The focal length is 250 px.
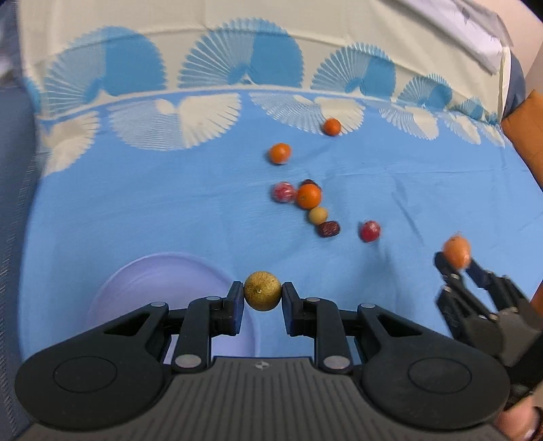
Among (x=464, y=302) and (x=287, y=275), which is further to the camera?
(x=287, y=275)

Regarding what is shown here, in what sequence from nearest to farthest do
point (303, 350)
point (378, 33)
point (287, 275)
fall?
point (303, 350), point (287, 275), point (378, 33)

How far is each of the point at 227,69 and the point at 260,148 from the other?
200 millimetres

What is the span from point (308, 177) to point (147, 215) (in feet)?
0.84

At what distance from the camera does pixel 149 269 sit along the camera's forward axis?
0.28 metres

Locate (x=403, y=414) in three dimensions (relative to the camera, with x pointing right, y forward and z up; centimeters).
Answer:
(3.0, 3.7, -4.0)

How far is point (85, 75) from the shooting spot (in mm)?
326

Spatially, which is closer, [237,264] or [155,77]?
[237,264]

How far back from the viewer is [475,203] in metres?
0.45

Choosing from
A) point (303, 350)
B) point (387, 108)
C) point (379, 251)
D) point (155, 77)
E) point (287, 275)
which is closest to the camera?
point (303, 350)

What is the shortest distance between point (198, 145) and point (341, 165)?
0.844 feet

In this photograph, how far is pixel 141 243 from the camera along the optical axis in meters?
0.31

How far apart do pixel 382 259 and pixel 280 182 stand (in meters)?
0.19

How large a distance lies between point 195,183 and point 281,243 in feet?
0.52

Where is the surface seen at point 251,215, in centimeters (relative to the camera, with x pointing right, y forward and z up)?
(-1.7, 35.9, 1.6)

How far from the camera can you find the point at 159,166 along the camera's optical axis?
0.38 metres

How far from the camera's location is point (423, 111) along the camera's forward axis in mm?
613

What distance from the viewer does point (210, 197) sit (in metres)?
0.37

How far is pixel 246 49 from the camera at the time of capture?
0.42 m

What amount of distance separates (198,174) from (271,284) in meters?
0.29

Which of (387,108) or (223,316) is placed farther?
(387,108)

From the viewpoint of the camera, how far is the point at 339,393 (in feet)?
0.16

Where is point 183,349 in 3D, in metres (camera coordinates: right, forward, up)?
(-0.024, 0.065, -0.036)
